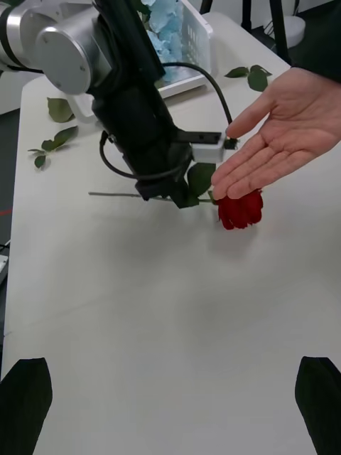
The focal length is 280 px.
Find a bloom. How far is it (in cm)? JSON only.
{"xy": [240, 210], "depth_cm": 42.5}
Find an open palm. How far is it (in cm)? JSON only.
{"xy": [285, 143], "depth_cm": 30.8}
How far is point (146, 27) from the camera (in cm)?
68.1
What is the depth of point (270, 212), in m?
0.46
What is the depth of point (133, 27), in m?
0.29
